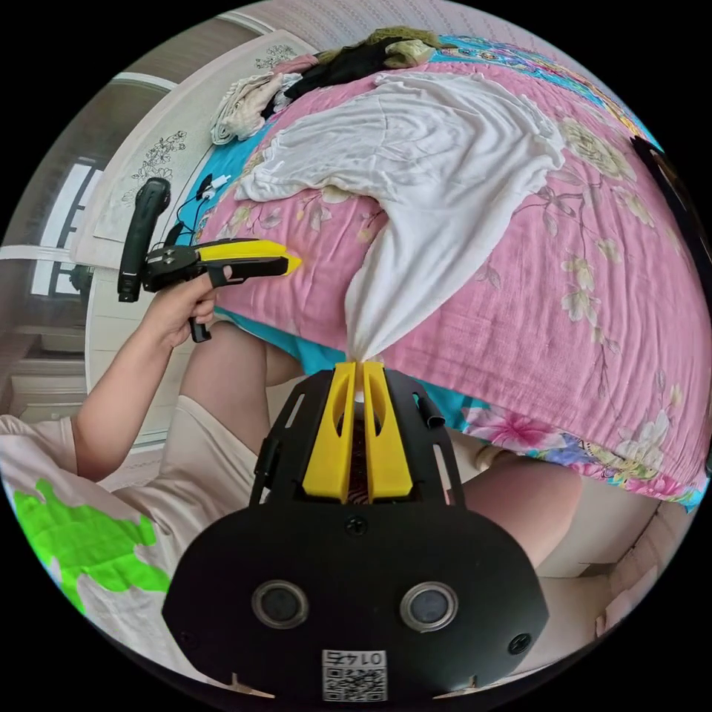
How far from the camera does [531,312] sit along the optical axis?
0.465ft

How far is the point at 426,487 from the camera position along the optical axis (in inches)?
2.22

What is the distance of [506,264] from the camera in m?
0.149

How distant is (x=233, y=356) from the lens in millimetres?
386

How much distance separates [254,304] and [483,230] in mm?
325

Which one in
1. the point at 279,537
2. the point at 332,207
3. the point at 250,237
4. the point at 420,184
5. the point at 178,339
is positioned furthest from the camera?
the point at 250,237

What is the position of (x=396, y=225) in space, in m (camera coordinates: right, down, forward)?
(0.042, -0.135, 0.177)

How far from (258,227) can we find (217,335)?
0.769ft

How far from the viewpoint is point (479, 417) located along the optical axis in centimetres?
20.3

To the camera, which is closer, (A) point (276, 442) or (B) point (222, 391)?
(A) point (276, 442)

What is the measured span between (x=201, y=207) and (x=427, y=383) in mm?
843

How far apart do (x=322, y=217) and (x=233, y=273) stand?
5.50 inches

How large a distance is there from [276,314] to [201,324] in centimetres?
10.6

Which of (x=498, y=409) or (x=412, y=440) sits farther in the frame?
(x=498, y=409)

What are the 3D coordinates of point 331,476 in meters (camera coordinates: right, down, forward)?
(-0.007, 0.037, 0.061)

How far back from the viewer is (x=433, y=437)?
7.2 centimetres

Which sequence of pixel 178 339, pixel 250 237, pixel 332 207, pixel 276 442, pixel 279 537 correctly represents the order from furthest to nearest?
1. pixel 250 237
2. pixel 332 207
3. pixel 178 339
4. pixel 276 442
5. pixel 279 537

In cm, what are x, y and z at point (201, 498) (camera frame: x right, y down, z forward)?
(-20.2, 18.1, 19.3)

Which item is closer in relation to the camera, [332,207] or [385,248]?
[385,248]

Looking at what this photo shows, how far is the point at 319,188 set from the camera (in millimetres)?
232

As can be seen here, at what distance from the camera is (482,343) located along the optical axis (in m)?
0.165

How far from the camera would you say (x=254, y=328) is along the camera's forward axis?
0.390 meters

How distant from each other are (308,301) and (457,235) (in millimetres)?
186
